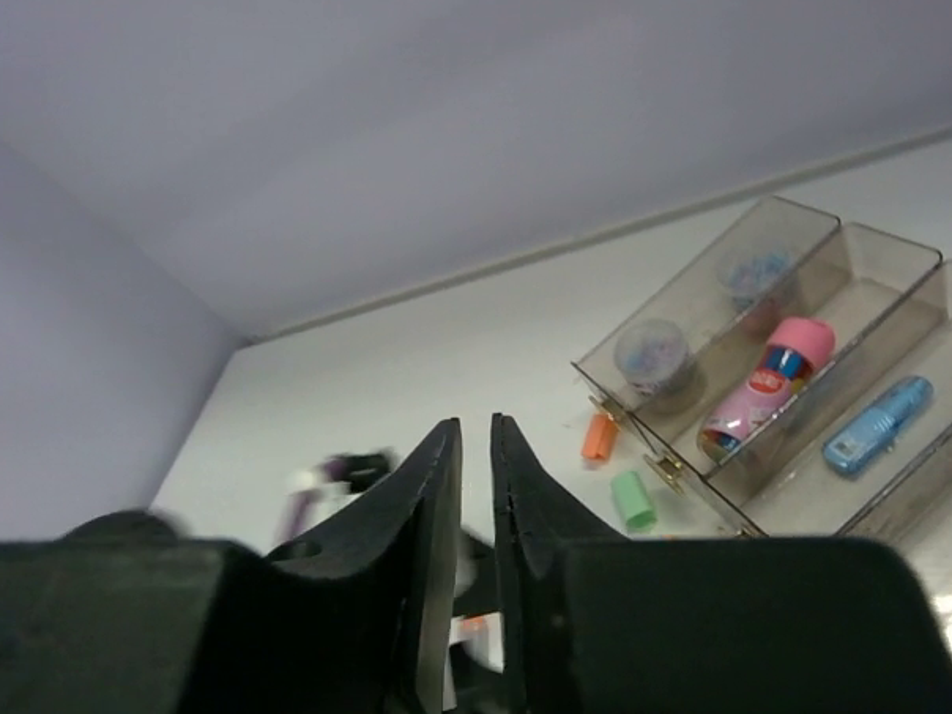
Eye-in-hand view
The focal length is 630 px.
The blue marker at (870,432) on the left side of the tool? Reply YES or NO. NO
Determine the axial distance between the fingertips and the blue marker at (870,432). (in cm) roughly 13.8 cm
